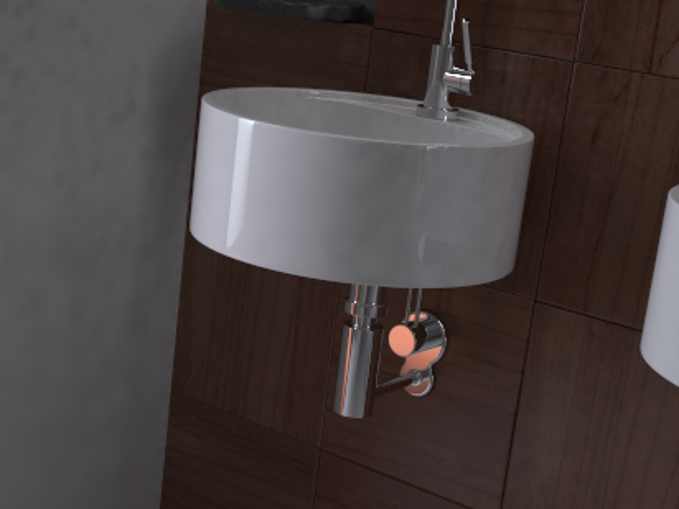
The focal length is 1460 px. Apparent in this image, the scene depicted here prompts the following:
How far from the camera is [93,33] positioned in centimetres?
207

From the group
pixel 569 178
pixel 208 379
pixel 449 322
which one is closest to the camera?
pixel 569 178

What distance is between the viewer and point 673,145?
5.98 feet

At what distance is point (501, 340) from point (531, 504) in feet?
0.75

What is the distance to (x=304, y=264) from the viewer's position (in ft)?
5.50

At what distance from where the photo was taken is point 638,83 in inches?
72.5

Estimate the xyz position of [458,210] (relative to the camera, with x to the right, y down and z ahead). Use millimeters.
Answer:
(136, -50, 1686)

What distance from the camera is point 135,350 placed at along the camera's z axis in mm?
2298

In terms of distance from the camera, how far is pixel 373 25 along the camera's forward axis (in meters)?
2.11

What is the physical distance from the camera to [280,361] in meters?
2.24

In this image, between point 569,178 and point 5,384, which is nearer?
point 569,178

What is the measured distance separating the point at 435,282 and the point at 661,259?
0.30 meters

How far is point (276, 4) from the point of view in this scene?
2045mm

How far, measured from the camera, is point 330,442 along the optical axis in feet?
7.21

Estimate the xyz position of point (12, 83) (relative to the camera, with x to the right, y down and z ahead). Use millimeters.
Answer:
(-444, -232, 1968)

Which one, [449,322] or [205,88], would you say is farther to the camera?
[205,88]

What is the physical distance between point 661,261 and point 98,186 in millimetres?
950

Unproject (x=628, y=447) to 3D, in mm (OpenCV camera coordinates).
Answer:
(372, 250, 1905)

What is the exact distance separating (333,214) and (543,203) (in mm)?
393

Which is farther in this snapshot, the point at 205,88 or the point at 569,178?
the point at 205,88

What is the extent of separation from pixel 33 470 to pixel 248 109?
0.66 meters

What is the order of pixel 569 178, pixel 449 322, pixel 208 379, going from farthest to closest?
pixel 208 379 → pixel 449 322 → pixel 569 178

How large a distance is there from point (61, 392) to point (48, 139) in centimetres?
40
